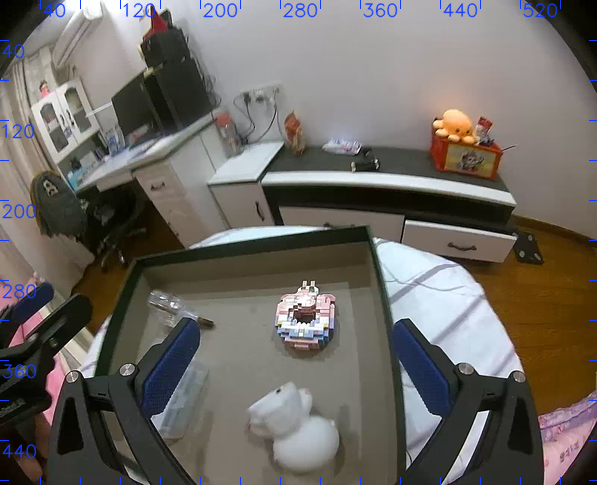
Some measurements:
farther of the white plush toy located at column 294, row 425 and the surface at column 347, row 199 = The surface at column 347, row 199
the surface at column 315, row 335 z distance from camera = 173 millimetres
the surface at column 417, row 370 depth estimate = 75 millimetres
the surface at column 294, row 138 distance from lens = 1029 millimetres
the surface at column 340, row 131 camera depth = 1027 millimetres
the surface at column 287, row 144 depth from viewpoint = 1163 millimetres
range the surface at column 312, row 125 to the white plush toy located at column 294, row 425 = 1213 millimetres
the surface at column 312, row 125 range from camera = 1043 millimetres
